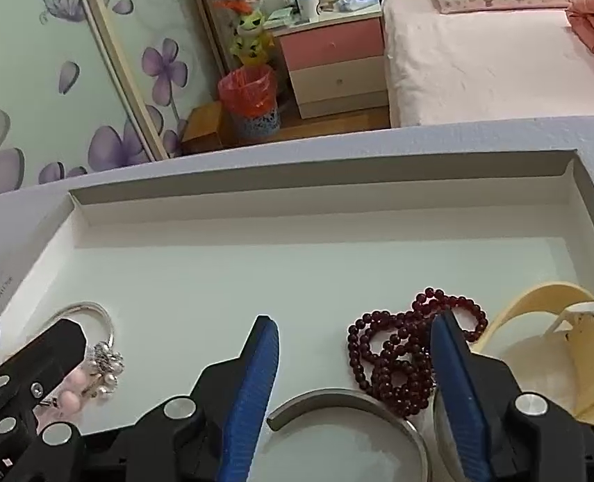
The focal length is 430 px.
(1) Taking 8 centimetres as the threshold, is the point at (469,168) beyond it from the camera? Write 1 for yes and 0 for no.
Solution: 1
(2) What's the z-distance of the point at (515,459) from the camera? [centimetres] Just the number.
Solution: 6.2
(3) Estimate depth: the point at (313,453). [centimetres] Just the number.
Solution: 14.3
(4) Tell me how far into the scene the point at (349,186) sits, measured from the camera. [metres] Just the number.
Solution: 0.222
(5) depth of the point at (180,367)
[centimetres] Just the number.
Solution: 18.8
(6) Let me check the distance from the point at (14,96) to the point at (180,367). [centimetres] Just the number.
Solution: 110.2
